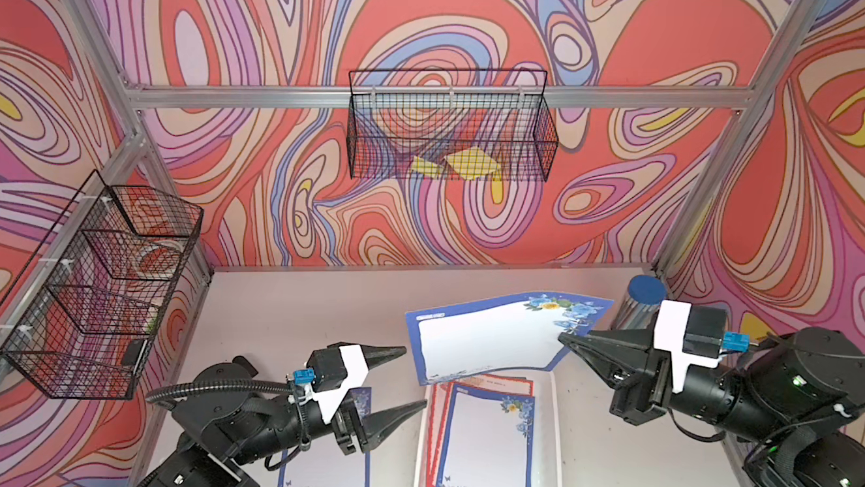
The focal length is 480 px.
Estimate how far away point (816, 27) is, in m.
0.800
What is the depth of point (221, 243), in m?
1.211
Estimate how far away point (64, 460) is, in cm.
77.5
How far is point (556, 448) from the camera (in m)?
0.850
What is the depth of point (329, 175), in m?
1.069
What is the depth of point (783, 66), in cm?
85.7
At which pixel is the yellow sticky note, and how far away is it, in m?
(470, 162), 0.926 m
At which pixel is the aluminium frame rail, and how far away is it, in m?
(137, 96), 0.890 m
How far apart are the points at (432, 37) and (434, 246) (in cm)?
48.6
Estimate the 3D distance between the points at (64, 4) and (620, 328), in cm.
114.2
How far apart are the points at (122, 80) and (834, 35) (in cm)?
120.7
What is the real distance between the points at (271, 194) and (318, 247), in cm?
17.8
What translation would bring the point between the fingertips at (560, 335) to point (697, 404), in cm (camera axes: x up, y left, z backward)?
-6.0, -10.9, 4.5
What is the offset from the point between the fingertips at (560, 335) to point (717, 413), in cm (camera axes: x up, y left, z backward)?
-7.0, -13.5, 3.5
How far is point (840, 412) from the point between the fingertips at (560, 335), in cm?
21.6
